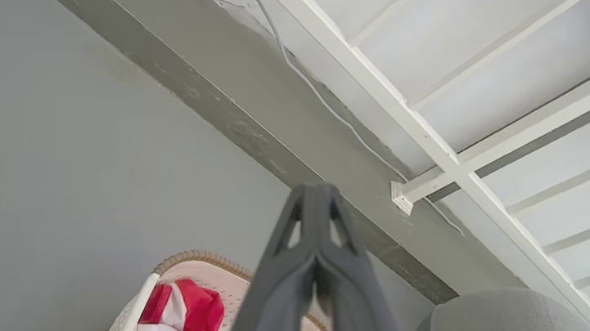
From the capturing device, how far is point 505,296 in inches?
27.22

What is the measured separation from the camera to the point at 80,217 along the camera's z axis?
50.5 cm

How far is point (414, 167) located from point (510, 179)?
270 mm

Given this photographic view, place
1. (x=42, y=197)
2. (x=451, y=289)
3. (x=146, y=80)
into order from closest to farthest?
(x=42, y=197)
(x=146, y=80)
(x=451, y=289)

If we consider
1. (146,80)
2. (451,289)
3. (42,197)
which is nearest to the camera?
(42,197)

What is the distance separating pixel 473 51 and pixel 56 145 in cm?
91.0

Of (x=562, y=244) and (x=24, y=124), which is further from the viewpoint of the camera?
(x=562, y=244)

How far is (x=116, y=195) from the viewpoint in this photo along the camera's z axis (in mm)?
556

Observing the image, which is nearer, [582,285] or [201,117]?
[201,117]

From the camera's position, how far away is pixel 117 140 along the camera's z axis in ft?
1.970

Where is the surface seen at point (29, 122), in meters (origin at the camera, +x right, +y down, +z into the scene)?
(-0.351, -0.057, 0.521)

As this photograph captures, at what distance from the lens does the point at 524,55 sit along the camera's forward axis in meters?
0.949

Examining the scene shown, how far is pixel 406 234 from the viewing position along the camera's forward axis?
0.933 metres

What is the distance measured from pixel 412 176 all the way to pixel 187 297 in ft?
2.766

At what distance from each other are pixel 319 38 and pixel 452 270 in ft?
2.206

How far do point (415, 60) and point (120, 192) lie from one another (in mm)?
772

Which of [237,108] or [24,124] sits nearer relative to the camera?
[24,124]

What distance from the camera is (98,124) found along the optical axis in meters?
0.593

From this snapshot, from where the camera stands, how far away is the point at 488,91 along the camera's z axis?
103.0 centimetres

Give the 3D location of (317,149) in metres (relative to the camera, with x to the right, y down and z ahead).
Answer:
(0.046, -0.035, 0.849)

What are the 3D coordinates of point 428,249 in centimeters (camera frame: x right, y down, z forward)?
(32.9, 20.9, 97.9)

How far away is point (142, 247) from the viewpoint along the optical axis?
1.780 feet

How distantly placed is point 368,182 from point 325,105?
209 mm
